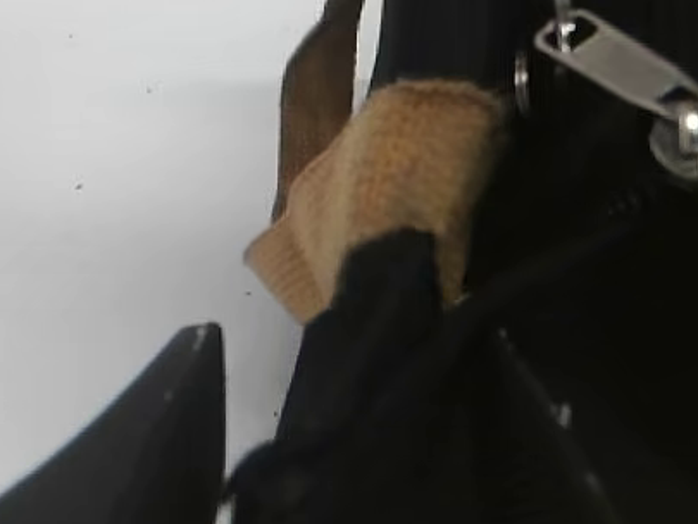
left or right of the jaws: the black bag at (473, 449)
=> right
